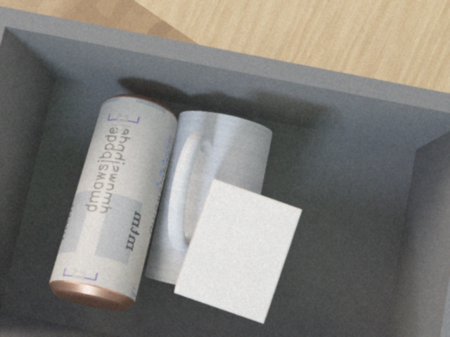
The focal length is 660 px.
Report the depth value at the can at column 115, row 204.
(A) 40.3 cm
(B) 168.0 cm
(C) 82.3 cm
A
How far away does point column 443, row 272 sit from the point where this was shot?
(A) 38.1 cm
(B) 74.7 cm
A
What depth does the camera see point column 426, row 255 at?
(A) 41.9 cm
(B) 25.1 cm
A
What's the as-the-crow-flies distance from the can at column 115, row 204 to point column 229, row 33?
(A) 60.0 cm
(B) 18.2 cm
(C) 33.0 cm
B
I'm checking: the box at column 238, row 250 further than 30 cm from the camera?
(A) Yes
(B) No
A
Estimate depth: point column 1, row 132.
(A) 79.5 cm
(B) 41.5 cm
B
